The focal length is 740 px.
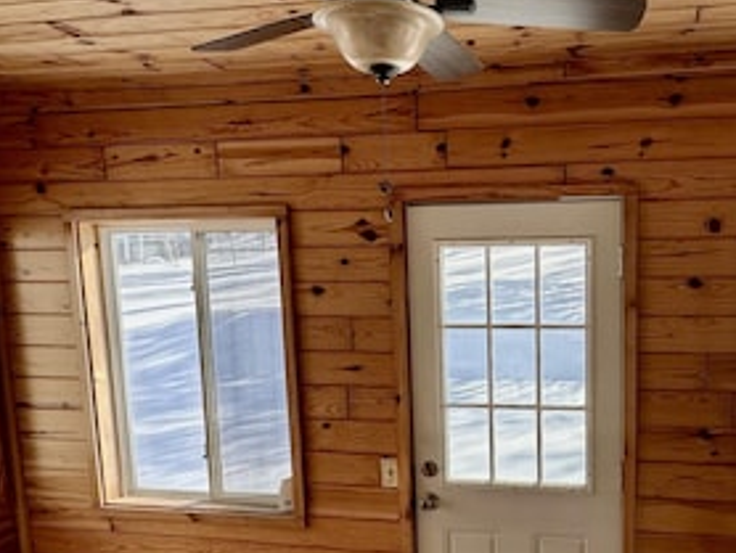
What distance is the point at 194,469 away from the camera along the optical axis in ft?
10.8

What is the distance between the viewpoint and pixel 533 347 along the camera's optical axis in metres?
2.65

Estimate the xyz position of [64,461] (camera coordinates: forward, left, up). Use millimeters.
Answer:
(3453, 1227, -811)

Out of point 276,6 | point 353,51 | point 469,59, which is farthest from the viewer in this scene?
point 276,6

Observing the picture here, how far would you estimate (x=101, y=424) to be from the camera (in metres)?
3.40

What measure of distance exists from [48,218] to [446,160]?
1.68m

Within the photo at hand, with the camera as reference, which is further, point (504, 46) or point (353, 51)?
point (504, 46)

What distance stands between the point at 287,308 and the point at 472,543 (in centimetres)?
115

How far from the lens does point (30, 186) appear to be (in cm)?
347

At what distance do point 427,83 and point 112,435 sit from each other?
1978 mm

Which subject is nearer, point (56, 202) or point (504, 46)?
point (504, 46)

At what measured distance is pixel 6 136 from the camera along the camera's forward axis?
3.50 meters

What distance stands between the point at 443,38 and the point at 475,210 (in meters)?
1.13

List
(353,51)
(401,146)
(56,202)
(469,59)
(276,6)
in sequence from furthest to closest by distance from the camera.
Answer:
(56,202)
(401,146)
(276,6)
(469,59)
(353,51)

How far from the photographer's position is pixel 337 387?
2.94 meters

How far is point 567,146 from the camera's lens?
8.48 ft

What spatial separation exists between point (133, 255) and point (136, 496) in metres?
1.02

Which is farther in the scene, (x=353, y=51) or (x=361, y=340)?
(x=361, y=340)

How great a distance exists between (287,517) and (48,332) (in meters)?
1.27

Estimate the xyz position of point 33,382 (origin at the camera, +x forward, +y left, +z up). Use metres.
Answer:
(3.50, 1.34, -0.48)

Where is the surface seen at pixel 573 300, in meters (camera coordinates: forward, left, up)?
(2.59, -0.75, -0.09)

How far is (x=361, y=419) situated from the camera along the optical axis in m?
2.90

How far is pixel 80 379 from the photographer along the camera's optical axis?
340 centimetres
